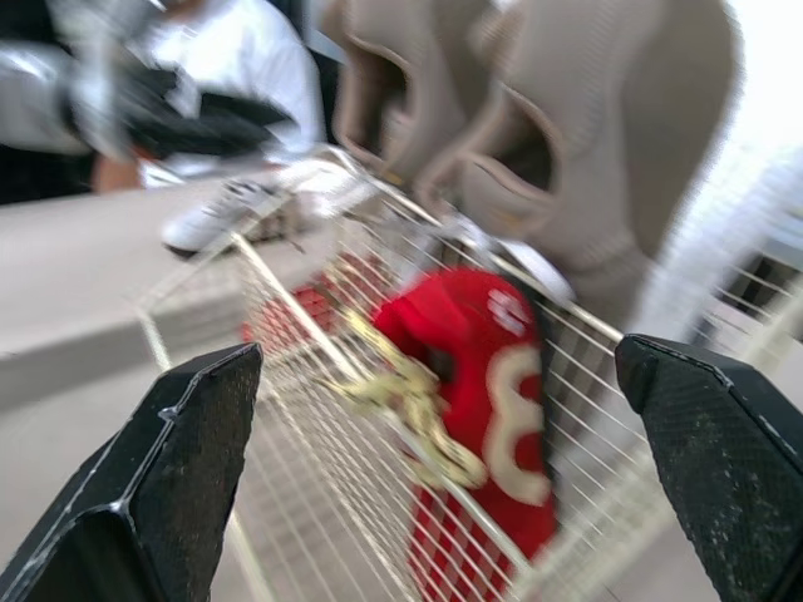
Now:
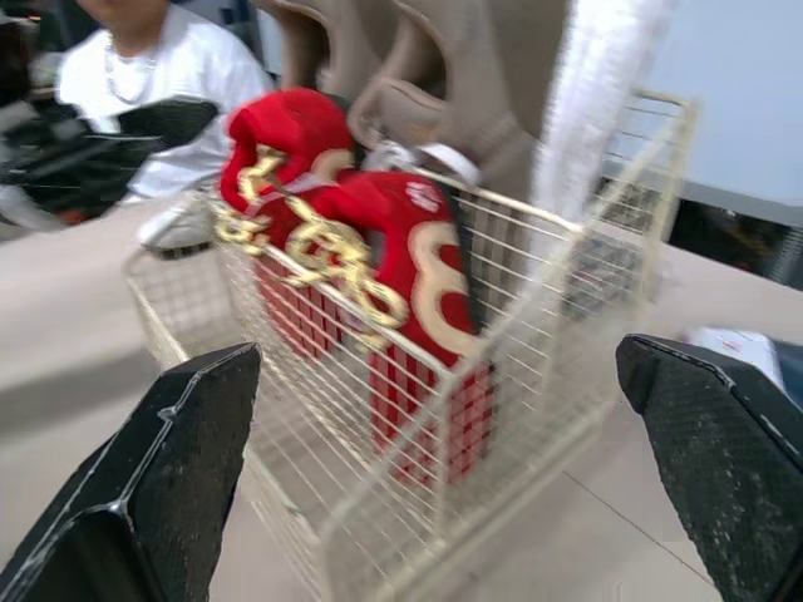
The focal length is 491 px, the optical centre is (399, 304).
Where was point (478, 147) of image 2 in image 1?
[579, 260]
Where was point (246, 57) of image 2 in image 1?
[289, 35]
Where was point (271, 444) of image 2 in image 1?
[280, 514]
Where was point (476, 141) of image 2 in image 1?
[577, 253]
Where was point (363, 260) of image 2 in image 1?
[430, 393]
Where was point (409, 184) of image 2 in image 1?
[492, 296]
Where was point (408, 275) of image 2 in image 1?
[479, 416]
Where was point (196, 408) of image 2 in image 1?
on the gripper
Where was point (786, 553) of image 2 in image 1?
on the gripper
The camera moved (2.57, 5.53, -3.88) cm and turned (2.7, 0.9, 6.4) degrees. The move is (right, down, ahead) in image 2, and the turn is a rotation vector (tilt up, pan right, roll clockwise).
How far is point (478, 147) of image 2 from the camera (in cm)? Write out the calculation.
Match in image 1: (579, 260)
Lens distortion: small
Without the rotation = (579, 260) rotated by (-2.7, -0.9, -6.4) degrees = (565, 264)
Shift in y = 264 − 147 = 117 px
Pixels from centre = 264 − 304 = -40 px
Depth = (focal length × move down − pixels from centre × move ahead) ÷ shift = (491 × 5.53 − (-40) × (-3.88)) ÷ 117 = (2715.23 − 155.2) ÷ 117 = 2560.03 ÷ 117 = 21.9 cm
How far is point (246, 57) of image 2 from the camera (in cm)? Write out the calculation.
Match in image 1: (289, 35)
Lens distortion: small
Without the rotation = (289, 35) rotated by (-2.7, -0.9, -6.4) degrees = (256, 77)
Shift in y = 77 − 57 = 20 px
Pixels from centre = 77 − 304 = -227 px
Depth = (focal length × move down − pixels from centre × move ahead) ÷ shift = (491 × 5.53 − (-227) × (-3.88)) ÷ 20 = (2715.23 − 880.76) ÷ 20 = 1834.47 ÷ 20 = 91.7 cm
